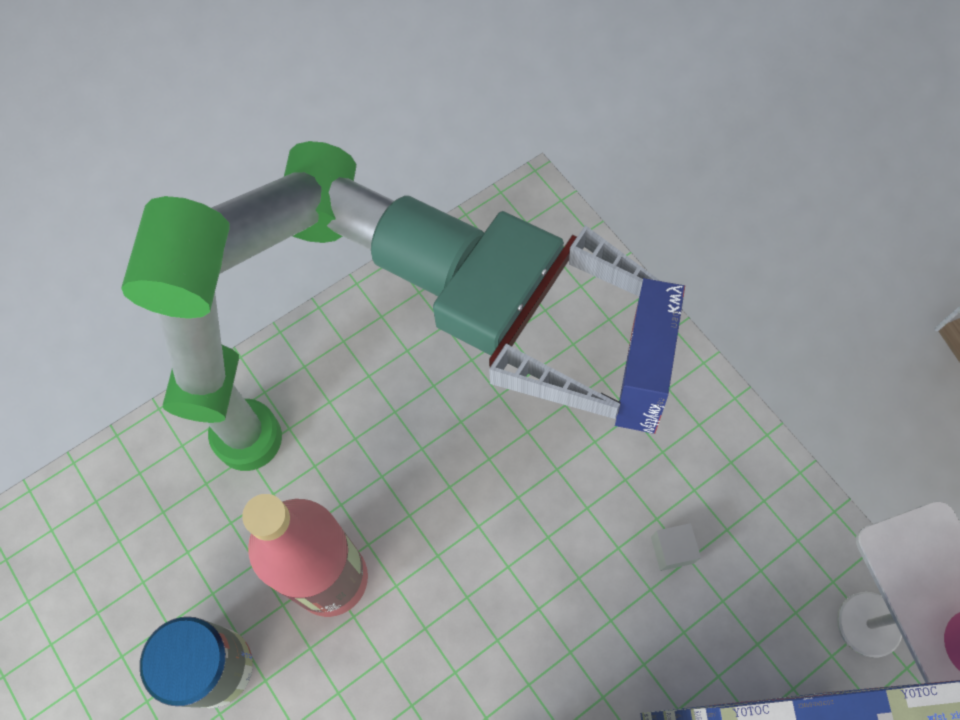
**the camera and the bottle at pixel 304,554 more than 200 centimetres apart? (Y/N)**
N

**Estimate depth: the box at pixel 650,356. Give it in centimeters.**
60.6 centimetres

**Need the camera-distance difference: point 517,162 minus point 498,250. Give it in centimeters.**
140.8 centimetres

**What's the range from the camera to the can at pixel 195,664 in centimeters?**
79.1 centimetres

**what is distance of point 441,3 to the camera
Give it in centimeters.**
224.3 centimetres

